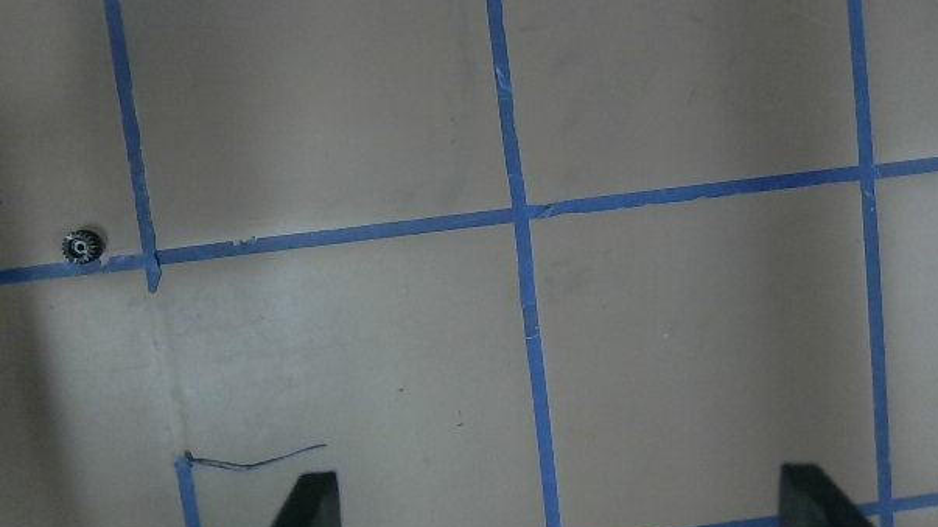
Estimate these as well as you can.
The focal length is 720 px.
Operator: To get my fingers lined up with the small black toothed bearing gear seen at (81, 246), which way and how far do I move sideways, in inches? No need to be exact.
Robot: left by 11
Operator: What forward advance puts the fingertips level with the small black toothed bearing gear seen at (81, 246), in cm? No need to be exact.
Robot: 31
